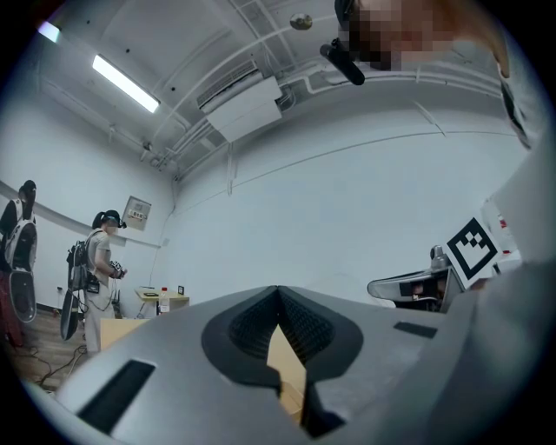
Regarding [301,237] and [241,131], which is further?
[241,131]

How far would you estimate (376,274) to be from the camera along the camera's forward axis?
74.0 centimetres

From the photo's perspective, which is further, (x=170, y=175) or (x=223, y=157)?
(x=170, y=175)

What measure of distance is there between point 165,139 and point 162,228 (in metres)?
1.764

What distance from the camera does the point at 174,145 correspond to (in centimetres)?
185.4

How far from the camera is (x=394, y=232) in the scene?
759mm

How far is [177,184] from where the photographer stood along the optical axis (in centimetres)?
259.9

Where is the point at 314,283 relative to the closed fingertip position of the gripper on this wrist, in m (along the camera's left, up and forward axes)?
(-0.267, -0.407, 0.794)

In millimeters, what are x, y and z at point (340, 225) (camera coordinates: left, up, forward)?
(-480, -29, 957)

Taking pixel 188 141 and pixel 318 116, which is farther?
pixel 188 141

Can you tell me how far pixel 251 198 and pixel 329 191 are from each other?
833 millimetres

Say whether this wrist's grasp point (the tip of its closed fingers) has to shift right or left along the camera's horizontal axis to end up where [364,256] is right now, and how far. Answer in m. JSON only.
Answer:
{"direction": "right", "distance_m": 0.601}

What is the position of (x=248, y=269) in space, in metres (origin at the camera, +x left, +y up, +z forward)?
(0.280, -0.453, 1.182)

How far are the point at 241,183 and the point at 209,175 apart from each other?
0.975 meters

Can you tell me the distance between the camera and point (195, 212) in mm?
1946

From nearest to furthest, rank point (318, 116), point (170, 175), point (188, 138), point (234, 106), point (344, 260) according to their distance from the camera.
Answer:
1. point (344, 260)
2. point (234, 106)
3. point (318, 116)
4. point (188, 138)
5. point (170, 175)

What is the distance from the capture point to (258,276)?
1.114 meters

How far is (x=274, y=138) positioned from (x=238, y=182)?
0.822 m

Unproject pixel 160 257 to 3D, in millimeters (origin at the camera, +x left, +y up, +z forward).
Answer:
(2279, -698, 2005)

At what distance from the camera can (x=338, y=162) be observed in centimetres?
112.4

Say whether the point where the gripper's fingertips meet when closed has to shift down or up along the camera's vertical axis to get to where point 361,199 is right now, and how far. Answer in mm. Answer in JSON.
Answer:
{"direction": "up", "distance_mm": 232}

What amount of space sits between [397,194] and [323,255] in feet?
2.524

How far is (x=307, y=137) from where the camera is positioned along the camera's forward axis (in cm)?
143.3

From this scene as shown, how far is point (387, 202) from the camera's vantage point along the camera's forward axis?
0.838 meters

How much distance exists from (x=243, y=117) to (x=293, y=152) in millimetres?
829

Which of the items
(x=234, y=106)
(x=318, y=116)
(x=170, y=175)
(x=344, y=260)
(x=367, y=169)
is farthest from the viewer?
(x=170, y=175)

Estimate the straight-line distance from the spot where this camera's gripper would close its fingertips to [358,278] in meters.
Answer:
0.935
